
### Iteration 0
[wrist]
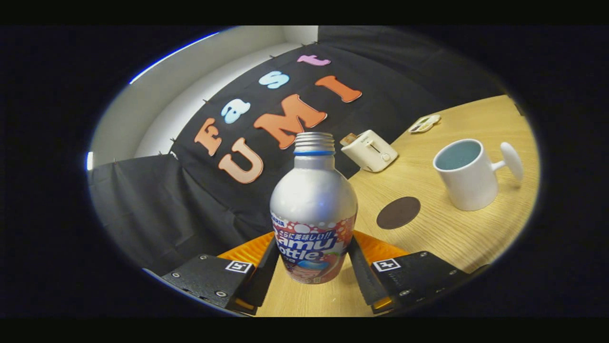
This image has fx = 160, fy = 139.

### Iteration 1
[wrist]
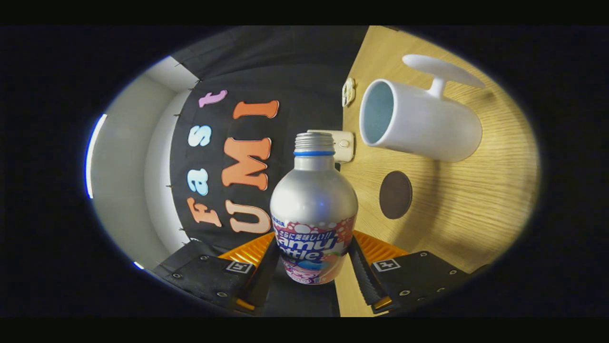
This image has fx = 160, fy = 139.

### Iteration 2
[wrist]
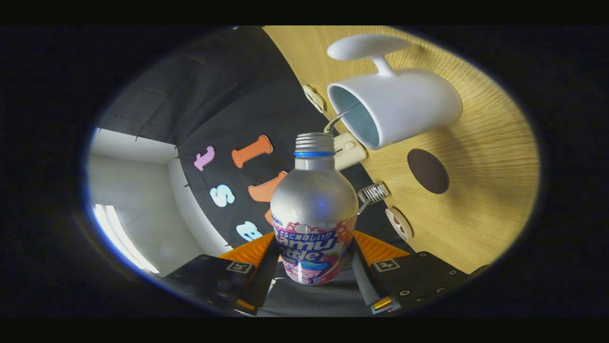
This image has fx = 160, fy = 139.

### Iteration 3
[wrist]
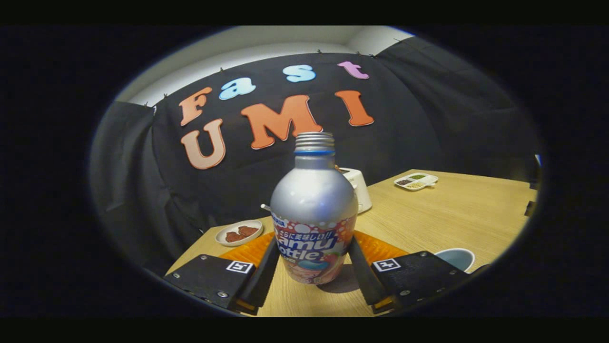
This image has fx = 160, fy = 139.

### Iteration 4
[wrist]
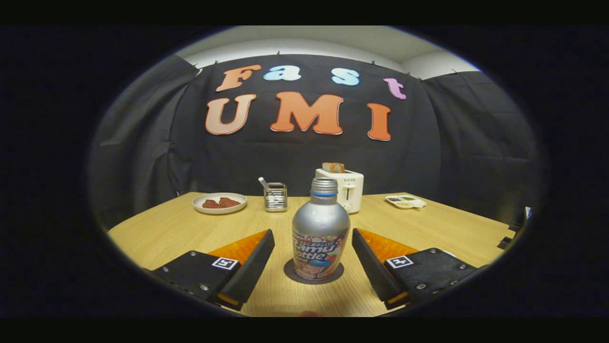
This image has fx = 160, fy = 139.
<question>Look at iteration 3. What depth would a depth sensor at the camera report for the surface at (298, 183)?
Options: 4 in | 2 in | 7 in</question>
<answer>4 in</answer>
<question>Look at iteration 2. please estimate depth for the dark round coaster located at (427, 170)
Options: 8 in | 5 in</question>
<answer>8 in</answer>
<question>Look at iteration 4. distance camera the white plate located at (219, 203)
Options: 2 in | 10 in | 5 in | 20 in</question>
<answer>20 in</answer>
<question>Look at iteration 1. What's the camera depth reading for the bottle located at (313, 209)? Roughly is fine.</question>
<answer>4 in</answer>
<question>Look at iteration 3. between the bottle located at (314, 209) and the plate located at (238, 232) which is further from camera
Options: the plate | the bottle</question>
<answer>the plate</answer>
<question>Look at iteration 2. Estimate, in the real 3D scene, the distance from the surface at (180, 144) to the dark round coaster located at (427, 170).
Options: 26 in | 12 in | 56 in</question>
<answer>56 in</answer>
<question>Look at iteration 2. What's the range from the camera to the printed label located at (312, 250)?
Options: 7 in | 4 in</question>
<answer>4 in</answer>
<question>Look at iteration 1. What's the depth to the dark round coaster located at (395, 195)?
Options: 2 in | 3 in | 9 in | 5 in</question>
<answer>9 in</answer>
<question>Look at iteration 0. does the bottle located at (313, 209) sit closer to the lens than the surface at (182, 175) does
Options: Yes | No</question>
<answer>Yes</answer>
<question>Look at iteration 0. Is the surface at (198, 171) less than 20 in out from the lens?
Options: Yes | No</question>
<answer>No</answer>
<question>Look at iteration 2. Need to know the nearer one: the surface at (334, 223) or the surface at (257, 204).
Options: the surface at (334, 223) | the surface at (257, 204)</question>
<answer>the surface at (334, 223)</answer>
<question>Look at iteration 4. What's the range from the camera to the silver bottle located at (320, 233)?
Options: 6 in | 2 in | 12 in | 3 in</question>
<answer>6 in</answer>
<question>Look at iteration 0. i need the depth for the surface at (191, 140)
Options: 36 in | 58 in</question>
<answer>36 in</answer>
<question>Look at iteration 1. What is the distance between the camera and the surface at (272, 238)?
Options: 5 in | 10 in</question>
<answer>5 in</answer>
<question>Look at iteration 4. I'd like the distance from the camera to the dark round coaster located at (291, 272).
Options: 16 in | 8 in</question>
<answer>8 in</answer>
